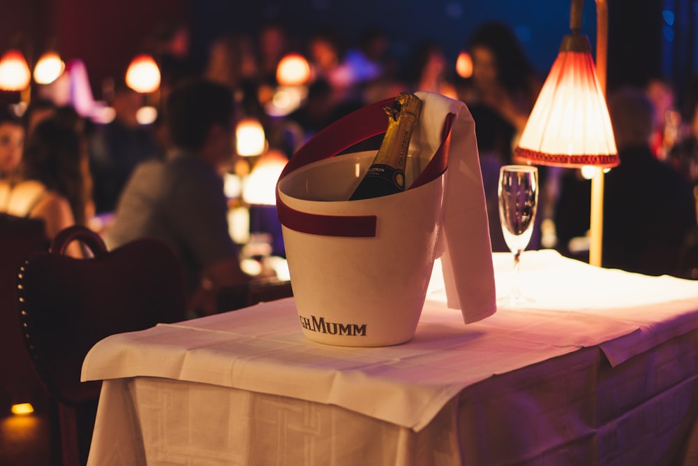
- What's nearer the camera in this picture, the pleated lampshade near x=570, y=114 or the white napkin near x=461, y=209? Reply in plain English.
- Of the pleated lampshade near x=570, y=114 and the white napkin near x=461, y=209, the lower depth value goes to the white napkin.
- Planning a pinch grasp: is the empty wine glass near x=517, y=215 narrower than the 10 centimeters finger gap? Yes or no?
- Yes
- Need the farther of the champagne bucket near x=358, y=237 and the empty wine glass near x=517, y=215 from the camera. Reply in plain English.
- Depth comparison of the champagne bucket near x=358, y=237 and the empty wine glass near x=517, y=215: the farther is the empty wine glass.
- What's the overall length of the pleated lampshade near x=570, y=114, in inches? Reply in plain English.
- Measured along its longest side, the pleated lampshade near x=570, y=114 is about 8.0 inches.
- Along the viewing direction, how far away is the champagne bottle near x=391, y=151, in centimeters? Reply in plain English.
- Relative to the camera, the champagne bottle near x=391, y=151 sits at a depth of 185.3 centimeters.
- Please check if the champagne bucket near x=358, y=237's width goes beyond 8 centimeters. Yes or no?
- Yes
